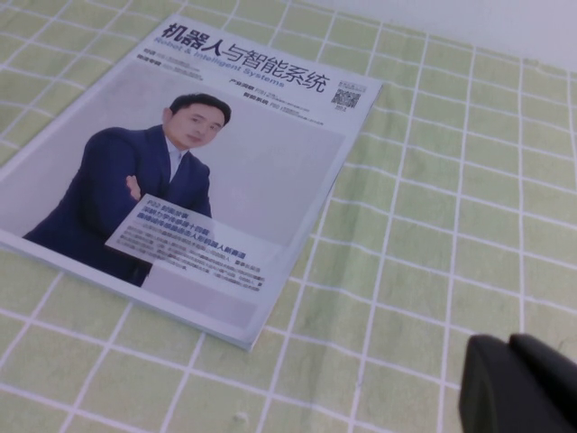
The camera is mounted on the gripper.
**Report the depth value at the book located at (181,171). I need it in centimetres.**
Maybe 40.8cm.

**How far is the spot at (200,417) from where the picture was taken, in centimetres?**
29.9cm from the camera.

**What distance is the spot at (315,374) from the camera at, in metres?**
The camera is 0.323m from the spot at (315,374).

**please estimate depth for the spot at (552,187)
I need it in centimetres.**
Roughly 45.2cm from the viewpoint.

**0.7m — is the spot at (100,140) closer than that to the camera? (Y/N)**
Y

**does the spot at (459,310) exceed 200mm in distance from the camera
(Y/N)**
Y

